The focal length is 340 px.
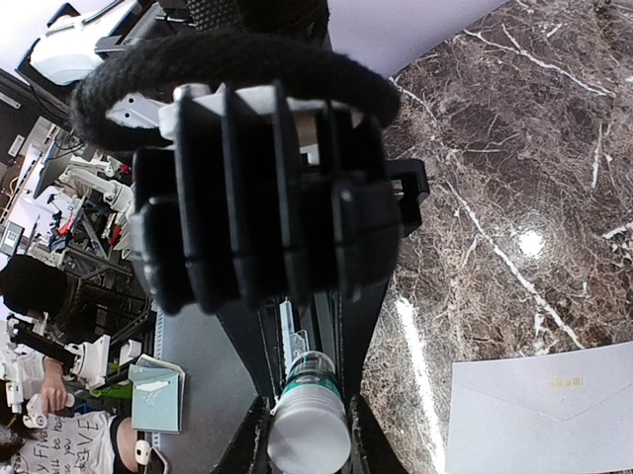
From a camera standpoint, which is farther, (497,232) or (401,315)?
(401,315)

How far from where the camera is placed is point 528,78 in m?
0.346

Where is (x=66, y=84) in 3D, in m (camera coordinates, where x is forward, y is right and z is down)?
(0.277, -0.260, -0.166)

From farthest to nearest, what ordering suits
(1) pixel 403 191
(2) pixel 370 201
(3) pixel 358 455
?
1. (1) pixel 403 191
2. (3) pixel 358 455
3. (2) pixel 370 201

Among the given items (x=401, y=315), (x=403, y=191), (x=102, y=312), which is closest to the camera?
(x=403, y=191)

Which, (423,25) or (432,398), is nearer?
(432,398)

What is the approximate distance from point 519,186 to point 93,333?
3135 mm

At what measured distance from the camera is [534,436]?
0.208 meters

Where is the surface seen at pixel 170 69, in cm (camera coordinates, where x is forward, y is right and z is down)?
(3.2, -1.5, -1.8)

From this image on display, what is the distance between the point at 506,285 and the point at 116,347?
946mm

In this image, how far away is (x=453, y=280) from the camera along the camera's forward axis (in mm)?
328

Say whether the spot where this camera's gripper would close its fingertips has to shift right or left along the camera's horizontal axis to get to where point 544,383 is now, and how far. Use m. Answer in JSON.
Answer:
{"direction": "right", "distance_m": 0.204}

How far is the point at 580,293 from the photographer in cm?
23.4

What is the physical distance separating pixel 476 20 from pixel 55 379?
3.991 feet

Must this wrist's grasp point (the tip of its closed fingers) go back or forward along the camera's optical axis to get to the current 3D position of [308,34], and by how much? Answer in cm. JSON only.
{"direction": "forward", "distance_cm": 2.8}

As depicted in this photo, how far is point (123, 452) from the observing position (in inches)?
27.66

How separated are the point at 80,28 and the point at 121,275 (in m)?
3.413

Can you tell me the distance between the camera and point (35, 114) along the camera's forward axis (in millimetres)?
584

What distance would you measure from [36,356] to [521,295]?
1.089m

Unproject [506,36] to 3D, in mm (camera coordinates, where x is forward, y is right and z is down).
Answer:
(392, 305, -308)

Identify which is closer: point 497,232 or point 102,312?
point 497,232

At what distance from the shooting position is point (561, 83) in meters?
0.310

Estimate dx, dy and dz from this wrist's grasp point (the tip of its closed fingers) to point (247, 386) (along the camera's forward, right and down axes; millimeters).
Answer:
(363, -87, 165)

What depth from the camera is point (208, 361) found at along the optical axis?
1.782ft

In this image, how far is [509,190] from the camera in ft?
1.052

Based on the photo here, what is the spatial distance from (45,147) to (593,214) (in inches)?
178.83

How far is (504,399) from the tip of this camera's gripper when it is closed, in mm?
246
